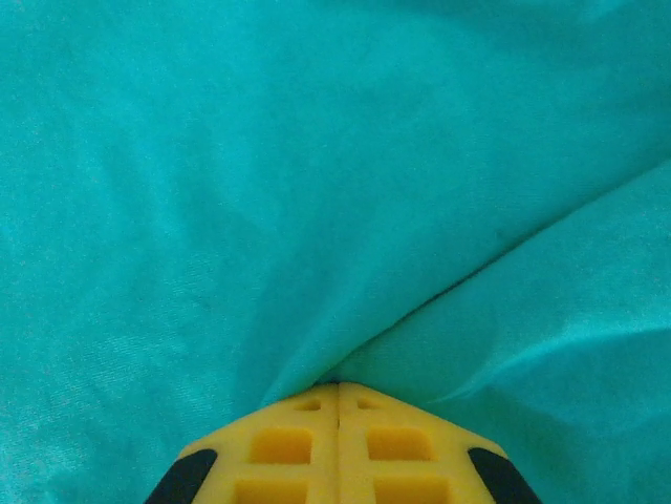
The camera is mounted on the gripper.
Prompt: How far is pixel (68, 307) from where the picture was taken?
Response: 105mm

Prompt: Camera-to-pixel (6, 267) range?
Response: 104mm

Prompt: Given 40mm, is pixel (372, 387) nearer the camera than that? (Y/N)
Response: N

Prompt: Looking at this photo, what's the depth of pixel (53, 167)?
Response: 108mm

